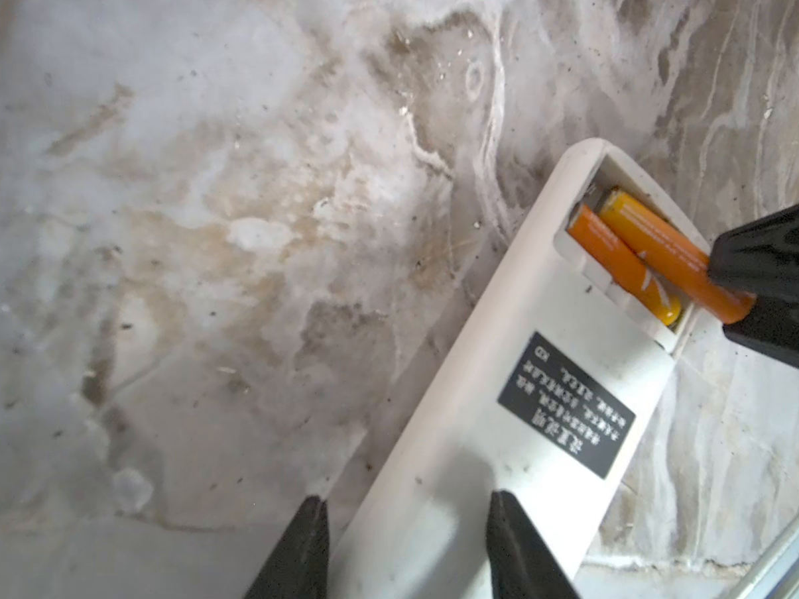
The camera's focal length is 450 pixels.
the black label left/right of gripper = right
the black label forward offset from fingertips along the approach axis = 1.7 cm
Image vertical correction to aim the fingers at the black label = up
